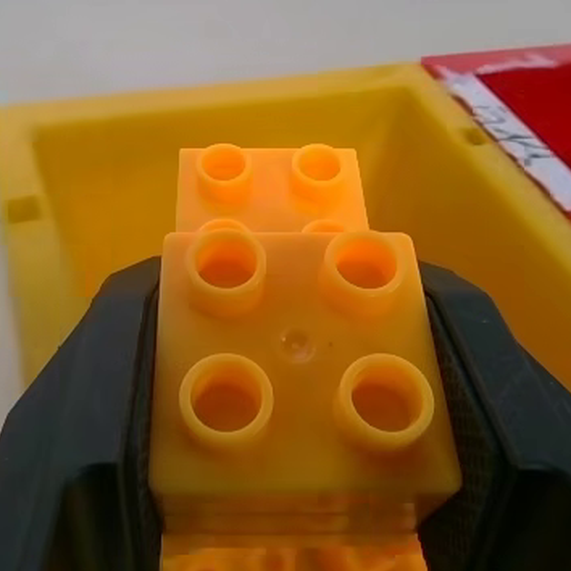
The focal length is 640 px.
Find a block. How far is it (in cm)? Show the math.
Position in the image: (300, 373)
Edges: (304, 528), (310, 233)
Size in pixels = sqrt((310 - 304)^2 + (528 - 233)^2) = 295 px
True size: about 3.6 cm
Depth = focal length * true size / size in pixels = 640 * 3.6 / 295 = 7.8 cm
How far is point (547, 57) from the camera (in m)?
0.183
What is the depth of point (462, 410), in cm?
6.6
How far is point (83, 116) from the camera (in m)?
0.140
